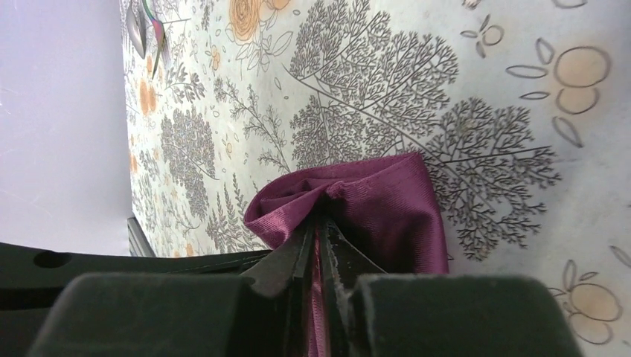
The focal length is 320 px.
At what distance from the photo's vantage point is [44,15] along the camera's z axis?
1.447 feet

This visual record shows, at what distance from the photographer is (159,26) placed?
1.057ft

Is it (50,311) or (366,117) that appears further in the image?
(366,117)

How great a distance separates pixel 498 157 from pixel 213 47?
21.1 centimetres

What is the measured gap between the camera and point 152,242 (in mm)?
479

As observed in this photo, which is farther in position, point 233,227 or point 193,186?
point 193,186

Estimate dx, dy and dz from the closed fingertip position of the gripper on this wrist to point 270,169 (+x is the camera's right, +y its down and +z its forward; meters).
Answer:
(-0.028, -0.026, 0.045)

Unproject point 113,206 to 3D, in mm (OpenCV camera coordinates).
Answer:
(-382, 45, 595)

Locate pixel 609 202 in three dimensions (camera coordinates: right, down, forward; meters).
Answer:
(0.071, 0.005, 0.078)

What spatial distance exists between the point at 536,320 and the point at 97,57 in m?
0.624

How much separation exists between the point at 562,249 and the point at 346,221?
6.5 cm

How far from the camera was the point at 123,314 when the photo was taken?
0.031 meters

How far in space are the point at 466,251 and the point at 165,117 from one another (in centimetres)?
33.4

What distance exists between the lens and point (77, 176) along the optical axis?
21.25 inches

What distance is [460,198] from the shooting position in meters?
0.106

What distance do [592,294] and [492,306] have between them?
7.5 centimetres

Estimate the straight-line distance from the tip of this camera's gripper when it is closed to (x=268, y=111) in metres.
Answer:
0.077

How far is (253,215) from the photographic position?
134 millimetres

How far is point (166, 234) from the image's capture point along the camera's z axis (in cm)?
40.9

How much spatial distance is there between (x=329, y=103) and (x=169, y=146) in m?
0.263

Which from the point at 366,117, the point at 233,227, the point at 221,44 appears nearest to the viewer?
the point at 366,117

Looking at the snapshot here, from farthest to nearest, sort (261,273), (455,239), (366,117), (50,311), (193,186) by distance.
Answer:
(193,186)
(366,117)
(455,239)
(261,273)
(50,311)

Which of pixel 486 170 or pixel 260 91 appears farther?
pixel 260 91

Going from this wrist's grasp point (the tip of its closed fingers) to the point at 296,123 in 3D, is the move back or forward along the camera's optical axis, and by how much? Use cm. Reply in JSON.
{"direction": "forward", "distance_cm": 2.0}

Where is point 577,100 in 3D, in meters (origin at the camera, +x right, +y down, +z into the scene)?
(0.065, -0.020, 0.080)

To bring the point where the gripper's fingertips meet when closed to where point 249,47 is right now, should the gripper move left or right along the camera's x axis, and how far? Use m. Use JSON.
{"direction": "left", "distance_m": 0.041}

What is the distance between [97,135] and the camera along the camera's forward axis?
534 millimetres
